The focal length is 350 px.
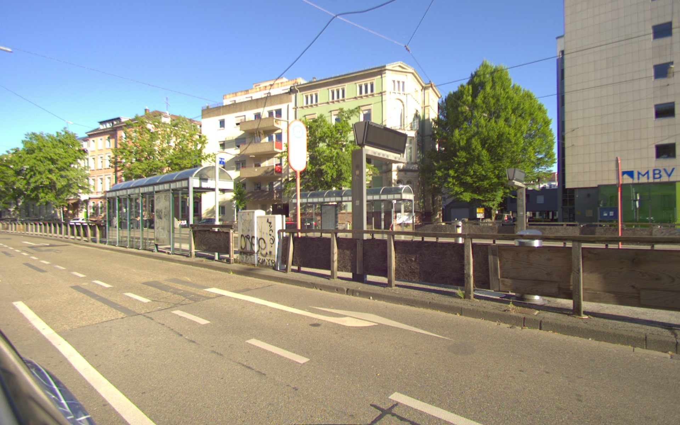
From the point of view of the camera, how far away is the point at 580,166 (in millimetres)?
32984

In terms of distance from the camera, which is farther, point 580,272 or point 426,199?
point 426,199

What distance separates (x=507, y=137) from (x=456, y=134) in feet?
13.1

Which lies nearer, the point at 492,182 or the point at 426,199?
the point at 492,182

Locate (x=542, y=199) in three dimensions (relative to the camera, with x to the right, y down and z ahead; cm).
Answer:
(3776, -206, 6412)

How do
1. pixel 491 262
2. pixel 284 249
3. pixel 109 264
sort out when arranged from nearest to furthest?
1. pixel 491 262
2. pixel 284 249
3. pixel 109 264

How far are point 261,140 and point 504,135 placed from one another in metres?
27.1

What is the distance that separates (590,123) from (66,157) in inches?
2660

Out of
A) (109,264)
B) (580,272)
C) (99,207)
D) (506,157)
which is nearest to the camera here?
(580,272)

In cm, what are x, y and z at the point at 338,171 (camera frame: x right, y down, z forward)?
(35, -356, 3256)

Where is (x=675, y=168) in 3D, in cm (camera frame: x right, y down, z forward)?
(2489, -305, 2581)

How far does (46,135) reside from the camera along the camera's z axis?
179 feet

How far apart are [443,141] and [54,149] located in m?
59.3

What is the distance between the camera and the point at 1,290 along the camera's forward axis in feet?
24.4

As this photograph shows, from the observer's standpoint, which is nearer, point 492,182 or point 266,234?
point 266,234

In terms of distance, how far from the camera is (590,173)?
1279 inches

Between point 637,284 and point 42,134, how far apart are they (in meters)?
70.7

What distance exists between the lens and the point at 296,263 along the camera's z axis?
824cm

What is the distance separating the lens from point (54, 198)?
5557 centimetres

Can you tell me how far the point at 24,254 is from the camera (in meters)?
14.7

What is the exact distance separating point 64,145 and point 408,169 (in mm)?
56652

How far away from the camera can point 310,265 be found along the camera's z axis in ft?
26.0

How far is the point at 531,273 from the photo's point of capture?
4.97m
